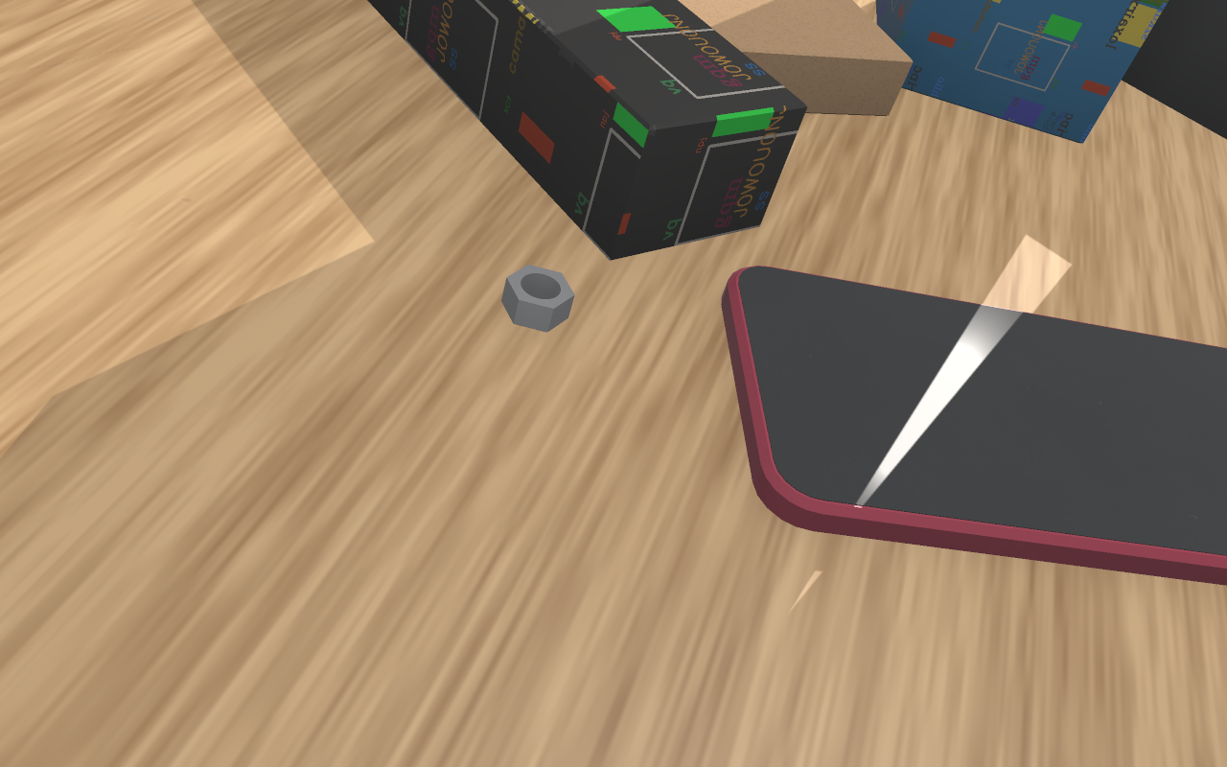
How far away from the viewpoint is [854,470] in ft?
0.702

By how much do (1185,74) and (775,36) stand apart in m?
0.184

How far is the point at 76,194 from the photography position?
0.757ft

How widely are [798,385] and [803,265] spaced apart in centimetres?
5.8

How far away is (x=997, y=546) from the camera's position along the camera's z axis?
0.704ft

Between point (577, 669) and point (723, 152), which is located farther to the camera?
point (723, 152)

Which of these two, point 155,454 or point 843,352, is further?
point 843,352

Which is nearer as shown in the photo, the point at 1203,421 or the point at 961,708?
the point at 961,708

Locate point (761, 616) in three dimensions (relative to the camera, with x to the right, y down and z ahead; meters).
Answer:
(0.026, 0.040, 0.193)

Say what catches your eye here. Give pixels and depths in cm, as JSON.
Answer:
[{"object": "nut", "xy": [537, 298], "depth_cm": 23.1}]

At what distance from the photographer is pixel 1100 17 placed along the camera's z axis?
1.135ft

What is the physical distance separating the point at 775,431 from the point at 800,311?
0.042 metres

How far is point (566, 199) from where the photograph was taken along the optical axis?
26.6 cm

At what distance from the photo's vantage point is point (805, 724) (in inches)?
7.05

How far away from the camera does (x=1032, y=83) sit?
1.189 feet

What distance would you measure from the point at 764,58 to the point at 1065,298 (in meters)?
0.107

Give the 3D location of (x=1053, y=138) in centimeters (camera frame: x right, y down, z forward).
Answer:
(14.6, -8.2, 37.1)

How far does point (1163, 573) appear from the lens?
22.2cm
